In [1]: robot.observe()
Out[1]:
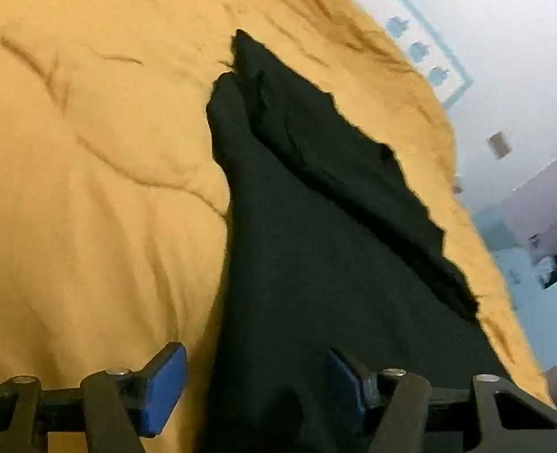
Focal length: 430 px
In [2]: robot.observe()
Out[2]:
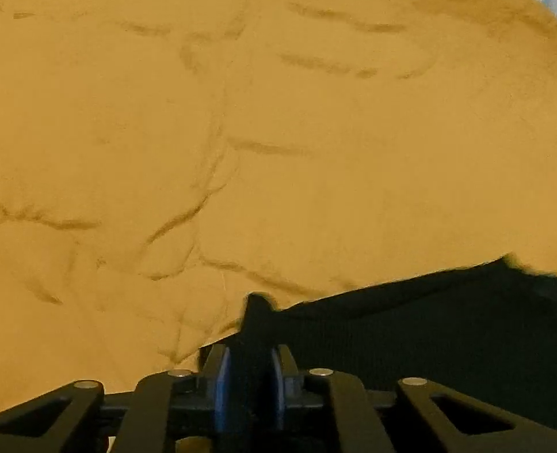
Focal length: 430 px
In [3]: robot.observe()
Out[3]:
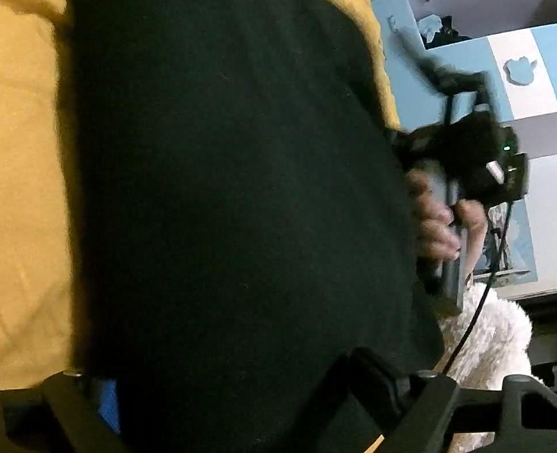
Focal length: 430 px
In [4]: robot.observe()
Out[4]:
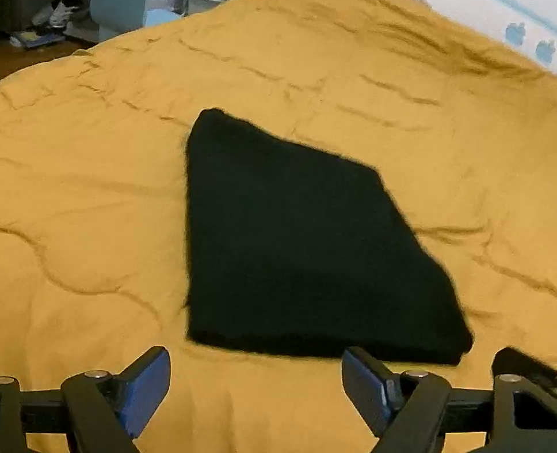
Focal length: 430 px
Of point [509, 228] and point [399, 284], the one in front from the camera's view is point [399, 284].
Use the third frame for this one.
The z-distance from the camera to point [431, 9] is 181 cm.
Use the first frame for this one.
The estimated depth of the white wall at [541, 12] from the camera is 176 cm.
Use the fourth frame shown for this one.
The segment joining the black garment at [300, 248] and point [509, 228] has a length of 40 cm.
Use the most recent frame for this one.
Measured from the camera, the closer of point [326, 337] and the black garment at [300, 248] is point [326, 337].
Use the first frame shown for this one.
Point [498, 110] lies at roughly 211 cm from the camera.
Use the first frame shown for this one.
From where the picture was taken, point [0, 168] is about 11 cm away.
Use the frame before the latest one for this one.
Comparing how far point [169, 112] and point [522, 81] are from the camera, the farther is point [522, 81].
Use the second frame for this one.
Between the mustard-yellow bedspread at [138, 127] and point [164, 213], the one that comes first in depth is point [164, 213].
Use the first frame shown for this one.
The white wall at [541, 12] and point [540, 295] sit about 147 cm from each other.
